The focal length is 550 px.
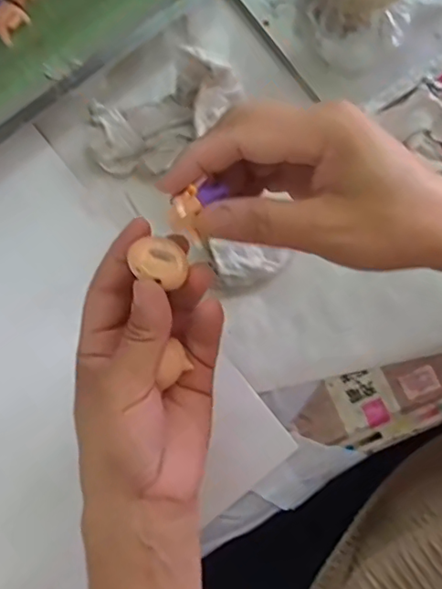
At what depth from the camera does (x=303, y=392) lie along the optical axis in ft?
1.182

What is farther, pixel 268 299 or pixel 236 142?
pixel 268 299

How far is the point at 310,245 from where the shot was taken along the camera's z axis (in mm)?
246

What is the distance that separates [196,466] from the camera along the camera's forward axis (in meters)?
0.286

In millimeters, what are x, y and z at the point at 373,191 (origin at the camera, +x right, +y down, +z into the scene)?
(63, -43, 233)

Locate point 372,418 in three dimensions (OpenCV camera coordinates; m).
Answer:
(0.096, 0.079, 0.359)

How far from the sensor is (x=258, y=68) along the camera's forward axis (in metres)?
0.412

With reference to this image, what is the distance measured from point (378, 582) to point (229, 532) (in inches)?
3.66

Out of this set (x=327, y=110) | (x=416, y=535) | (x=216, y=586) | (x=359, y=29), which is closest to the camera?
(x=327, y=110)

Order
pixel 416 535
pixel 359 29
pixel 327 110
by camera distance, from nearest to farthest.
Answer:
pixel 327 110, pixel 416 535, pixel 359 29

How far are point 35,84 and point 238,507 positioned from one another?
31.8 centimetres

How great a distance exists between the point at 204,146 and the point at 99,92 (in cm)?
19.6

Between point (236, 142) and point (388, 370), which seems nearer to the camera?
point (236, 142)

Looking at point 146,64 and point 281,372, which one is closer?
point 281,372

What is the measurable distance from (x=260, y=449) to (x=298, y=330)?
8.0 centimetres

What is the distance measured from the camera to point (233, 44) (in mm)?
415

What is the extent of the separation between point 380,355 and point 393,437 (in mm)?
53

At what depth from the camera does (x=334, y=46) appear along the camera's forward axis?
393 millimetres

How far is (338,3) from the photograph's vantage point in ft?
1.258

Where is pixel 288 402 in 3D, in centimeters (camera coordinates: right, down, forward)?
(4.3, 6.9, 35.9)

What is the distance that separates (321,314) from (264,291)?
1.60 inches

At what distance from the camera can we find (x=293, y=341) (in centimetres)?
36.8

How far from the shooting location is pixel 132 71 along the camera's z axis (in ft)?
1.317
